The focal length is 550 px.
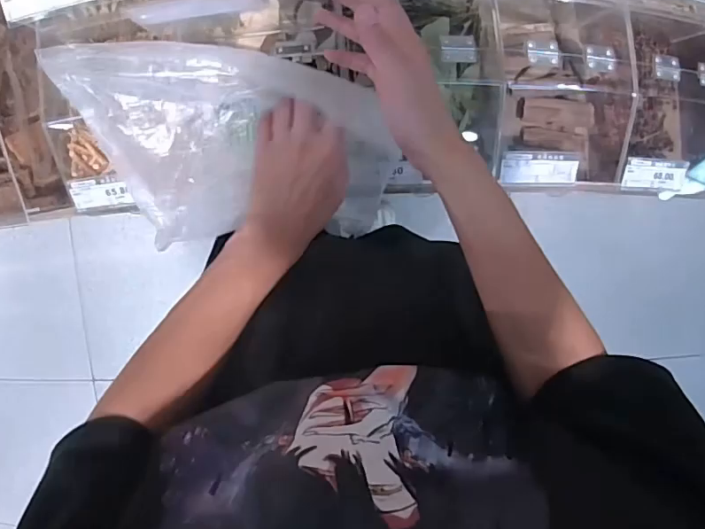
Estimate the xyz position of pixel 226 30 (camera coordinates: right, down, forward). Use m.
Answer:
(-0.137, -0.278, 0.589)

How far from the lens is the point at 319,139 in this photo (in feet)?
1.55

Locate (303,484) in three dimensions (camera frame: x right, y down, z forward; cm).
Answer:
(-2.1, 10.5, 24.8)

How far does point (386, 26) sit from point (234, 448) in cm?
29.4

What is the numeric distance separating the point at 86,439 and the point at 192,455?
0.289 ft

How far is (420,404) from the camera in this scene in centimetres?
33.6

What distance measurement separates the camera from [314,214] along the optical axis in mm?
494

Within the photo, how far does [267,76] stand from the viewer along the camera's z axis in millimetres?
479

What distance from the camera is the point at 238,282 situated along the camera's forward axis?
0.44 m

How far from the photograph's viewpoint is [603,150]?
2.251 ft

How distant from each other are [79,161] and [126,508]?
45.5 cm

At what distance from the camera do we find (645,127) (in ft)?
2.29

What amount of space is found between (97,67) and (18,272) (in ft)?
4.05

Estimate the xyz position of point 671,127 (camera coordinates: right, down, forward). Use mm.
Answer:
(494, -215, 717)

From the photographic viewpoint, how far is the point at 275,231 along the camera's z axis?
462mm

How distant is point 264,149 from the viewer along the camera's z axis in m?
0.48
